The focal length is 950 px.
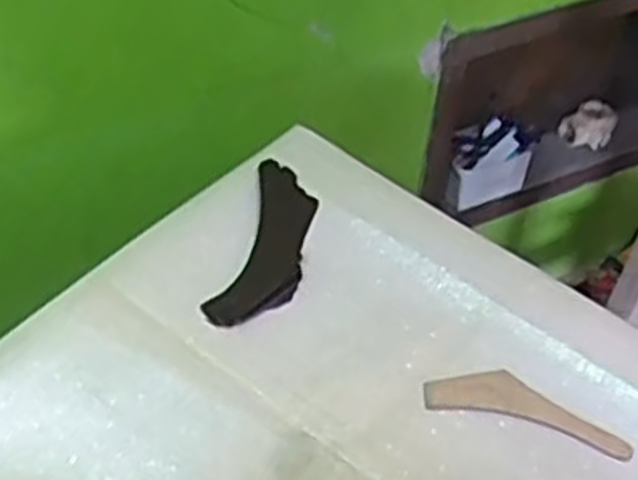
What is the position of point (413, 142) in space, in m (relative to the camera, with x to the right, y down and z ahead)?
(0.139, -0.143, 1.404)

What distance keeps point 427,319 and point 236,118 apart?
59.3 centimetres

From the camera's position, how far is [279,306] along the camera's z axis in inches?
29.68

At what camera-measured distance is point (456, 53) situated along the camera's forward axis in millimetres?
1354

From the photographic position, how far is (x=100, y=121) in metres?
1.181

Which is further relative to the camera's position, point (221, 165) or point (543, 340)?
point (221, 165)

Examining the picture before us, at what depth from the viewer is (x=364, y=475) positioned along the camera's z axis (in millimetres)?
657

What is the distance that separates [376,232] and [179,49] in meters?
0.433

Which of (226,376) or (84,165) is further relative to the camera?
(84,165)

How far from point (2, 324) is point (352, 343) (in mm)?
681

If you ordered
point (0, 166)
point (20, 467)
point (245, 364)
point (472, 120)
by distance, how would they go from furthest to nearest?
point (472, 120) → point (0, 166) → point (245, 364) → point (20, 467)

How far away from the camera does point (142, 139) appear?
1.216 metres

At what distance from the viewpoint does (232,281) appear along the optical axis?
0.764 meters

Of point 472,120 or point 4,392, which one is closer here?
point 4,392

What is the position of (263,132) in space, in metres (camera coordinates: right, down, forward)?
(-0.075, -0.145, 1.301)

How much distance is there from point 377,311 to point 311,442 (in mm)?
123

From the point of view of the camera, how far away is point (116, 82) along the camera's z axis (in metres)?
1.138

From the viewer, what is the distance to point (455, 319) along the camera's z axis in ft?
2.436

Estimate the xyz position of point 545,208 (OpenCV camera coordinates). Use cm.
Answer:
(38.3, -5.3, 160.6)

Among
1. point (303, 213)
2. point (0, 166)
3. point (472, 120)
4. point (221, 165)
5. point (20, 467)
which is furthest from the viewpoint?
point (472, 120)

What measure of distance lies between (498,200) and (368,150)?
0.856 ft

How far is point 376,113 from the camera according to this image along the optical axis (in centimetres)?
136.3

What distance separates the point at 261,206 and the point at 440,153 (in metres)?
0.712
